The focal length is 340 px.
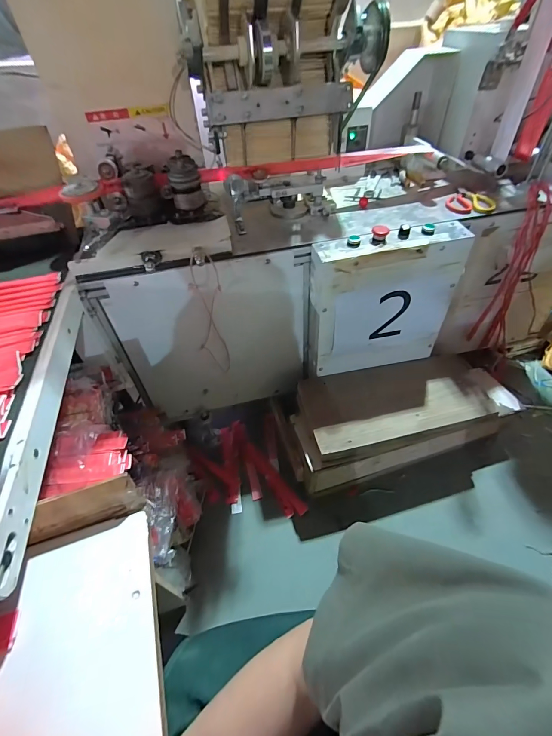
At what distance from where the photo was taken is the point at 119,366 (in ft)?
2.818

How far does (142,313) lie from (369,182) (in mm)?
744

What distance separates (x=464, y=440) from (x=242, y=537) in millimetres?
701

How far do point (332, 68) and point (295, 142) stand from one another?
15.9 cm

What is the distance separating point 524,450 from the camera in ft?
3.689

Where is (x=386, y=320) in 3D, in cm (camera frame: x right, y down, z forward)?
(28.2, -12.1, 86.9)

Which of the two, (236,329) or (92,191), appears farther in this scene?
(236,329)

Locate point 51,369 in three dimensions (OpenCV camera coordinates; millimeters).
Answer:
(-356, 2, 539)

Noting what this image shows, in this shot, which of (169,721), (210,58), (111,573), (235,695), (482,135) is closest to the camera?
(235,695)

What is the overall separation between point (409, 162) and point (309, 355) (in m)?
0.658

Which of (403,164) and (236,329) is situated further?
(403,164)

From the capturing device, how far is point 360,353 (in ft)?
3.087

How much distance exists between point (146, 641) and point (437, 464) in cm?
89.4

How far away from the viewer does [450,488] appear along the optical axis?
39.60 inches

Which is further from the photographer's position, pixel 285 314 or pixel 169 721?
pixel 285 314

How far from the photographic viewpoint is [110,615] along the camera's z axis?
41.5cm

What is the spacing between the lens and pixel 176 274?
28.62 inches

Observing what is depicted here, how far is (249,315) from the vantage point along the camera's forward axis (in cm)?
86.3

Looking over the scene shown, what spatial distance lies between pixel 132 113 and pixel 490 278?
1024 millimetres

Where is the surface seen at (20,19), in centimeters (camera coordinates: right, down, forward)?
(-49.7, -67.9, 66.3)

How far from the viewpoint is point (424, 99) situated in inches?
42.39

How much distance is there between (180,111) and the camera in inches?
32.54

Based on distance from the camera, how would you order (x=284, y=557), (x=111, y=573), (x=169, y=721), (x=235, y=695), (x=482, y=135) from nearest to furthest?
1. (x=235, y=695)
2. (x=169, y=721)
3. (x=111, y=573)
4. (x=284, y=557)
5. (x=482, y=135)
